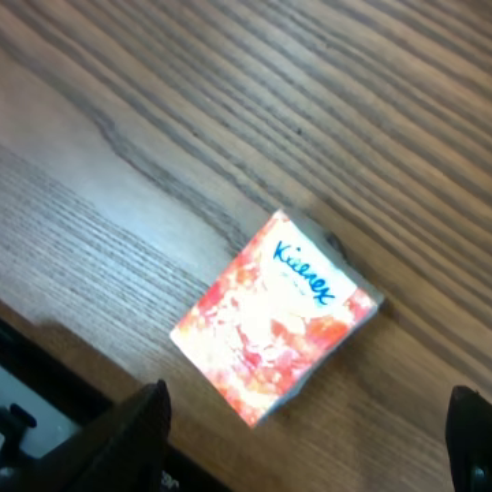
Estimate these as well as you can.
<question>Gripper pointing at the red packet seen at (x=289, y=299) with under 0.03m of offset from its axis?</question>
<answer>yes</answer>
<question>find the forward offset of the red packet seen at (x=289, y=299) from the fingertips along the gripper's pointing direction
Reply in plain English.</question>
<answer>The along-axis distance from the fingertips to the red packet seen at (x=289, y=299) works out to 7.3cm.</answer>
